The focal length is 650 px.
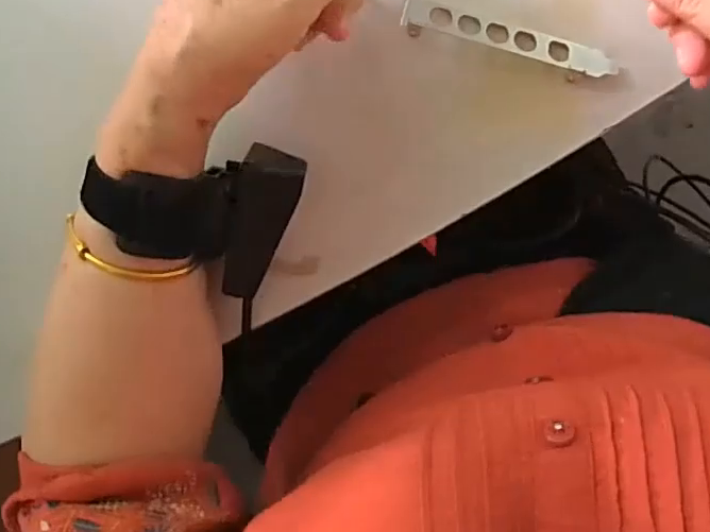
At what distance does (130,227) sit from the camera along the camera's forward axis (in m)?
0.268

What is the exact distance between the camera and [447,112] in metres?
0.323

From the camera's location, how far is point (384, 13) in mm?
311

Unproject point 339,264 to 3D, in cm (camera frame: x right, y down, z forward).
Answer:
(-0.8, -0.1, 34.2)

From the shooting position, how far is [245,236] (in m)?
0.305

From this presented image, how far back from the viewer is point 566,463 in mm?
230

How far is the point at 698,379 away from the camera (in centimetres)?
24.8

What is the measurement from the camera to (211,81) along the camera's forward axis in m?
0.244

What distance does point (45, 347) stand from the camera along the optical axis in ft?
0.930

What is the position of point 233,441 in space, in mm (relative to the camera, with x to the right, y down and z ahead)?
(-103, 154, 541)

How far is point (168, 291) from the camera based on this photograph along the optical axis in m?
0.287

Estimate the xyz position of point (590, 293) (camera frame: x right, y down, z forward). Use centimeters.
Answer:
(15.4, 2.3, 41.6)

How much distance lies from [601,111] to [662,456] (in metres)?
0.191
